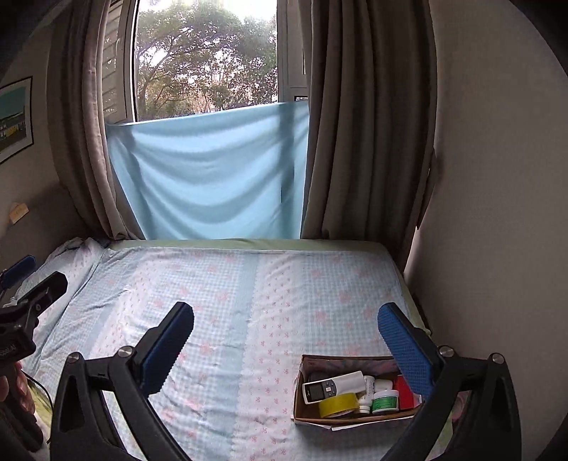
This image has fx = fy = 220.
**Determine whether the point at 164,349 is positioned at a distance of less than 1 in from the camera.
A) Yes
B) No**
B

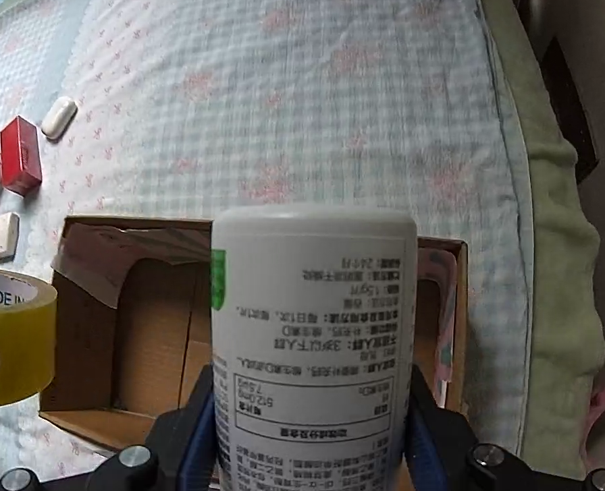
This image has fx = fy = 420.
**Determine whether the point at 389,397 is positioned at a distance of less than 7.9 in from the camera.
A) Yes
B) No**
A

